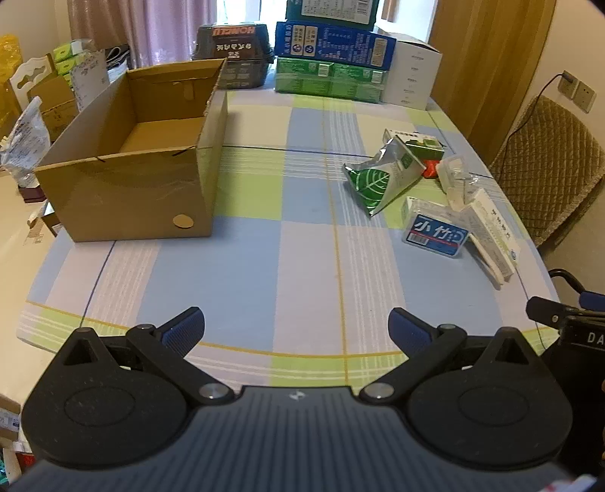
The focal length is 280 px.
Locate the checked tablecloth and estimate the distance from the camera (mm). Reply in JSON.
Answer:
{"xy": [264, 265], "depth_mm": 317}

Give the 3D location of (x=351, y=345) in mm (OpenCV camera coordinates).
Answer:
(54, 103, 263)

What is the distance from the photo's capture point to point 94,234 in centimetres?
29.7

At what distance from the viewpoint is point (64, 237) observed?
0.306 metres

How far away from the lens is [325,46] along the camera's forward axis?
53.1 cm

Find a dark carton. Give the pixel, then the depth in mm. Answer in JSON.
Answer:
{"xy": [235, 49], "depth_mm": 532}

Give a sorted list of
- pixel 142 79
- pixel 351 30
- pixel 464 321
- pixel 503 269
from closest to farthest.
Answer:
pixel 464 321 < pixel 503 269 < pixel 142 79 < pixel 351 30

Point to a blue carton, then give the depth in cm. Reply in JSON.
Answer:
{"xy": [332, 45], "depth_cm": 52.9}

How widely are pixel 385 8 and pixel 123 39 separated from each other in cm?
150.2

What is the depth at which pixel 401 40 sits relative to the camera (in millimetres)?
516

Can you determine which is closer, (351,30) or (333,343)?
(333,343)

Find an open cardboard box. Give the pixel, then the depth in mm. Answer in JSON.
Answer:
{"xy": [128, 197], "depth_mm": 263}

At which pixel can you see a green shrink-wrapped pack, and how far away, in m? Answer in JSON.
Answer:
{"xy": [329, 80], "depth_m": 0.592}

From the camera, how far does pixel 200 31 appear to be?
498 millimetres

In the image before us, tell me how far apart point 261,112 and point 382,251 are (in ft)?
1.304

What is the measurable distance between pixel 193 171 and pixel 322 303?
188 millimetres

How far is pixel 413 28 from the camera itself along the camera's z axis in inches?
27.79

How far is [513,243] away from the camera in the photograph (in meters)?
0.334

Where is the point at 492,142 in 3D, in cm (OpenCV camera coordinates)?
(81.7, -41.1, 92.1)

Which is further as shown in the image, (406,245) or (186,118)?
(186,118)

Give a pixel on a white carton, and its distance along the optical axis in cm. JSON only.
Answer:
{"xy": [410, 75], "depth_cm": 58.5}

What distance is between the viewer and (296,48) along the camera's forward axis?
0.538 meters

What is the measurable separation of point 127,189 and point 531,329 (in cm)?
53.4
